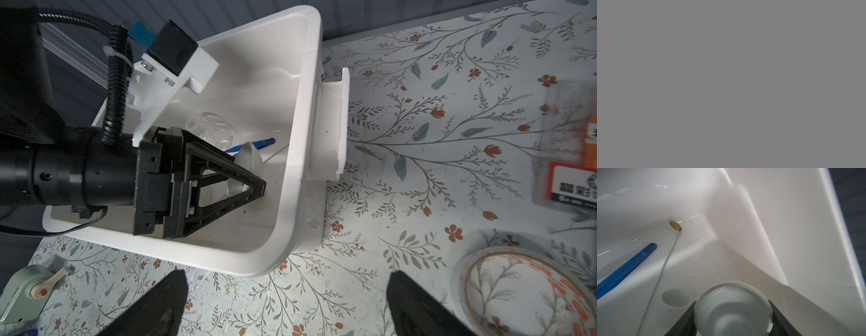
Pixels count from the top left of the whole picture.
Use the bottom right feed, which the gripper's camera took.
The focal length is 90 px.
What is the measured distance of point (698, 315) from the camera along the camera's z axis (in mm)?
76

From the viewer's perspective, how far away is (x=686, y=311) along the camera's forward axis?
0.253 ft

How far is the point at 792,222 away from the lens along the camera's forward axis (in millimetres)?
80

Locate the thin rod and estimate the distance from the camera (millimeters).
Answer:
(665, 262), 161 millimeters

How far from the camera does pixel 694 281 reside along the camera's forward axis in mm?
179

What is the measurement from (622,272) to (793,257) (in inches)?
8.66

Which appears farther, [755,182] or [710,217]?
[710,217]

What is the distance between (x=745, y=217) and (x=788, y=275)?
0.082 meters

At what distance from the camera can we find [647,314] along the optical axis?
14.8 cm

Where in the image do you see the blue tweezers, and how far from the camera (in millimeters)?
(626,268), 135 millimeters

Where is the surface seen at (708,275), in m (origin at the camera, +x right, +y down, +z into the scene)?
(-0.047, 0.044, 0.191)

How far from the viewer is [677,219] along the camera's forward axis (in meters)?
0.164

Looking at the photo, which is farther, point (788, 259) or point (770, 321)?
point (788, 259)

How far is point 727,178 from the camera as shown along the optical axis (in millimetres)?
107

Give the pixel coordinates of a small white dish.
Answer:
(732, 308)

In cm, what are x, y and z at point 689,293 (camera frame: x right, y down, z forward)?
(-7.7, 7.3, 17.5)

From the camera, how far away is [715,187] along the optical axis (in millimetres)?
121

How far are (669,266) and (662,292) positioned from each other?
4.1 cm

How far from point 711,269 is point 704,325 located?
0.396 ft

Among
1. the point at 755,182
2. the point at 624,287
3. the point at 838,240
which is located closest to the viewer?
the point at 838,240
